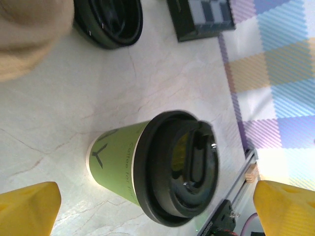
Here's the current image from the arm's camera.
Q1. Fingertips to the takeout coffee at [152, 172]: how far in cm?
A1. Approximately 3.4 cm.

Q2. Can you confirm the cardboard cup carrier at [29, 39] lies to the right of the end effector?
A2. No.

Q3. How far forward is the cardboard cup carrier at [29, 39], measured from the fingertips along where the gripper points in cm?
A3. Approximately 3.2 cm.

Q4. How much up or down, in end-effector terms, separates the jaws' aim from the cardboard cup carrier at [29, 39] in cm?
A4. Up by 6.6 cm.

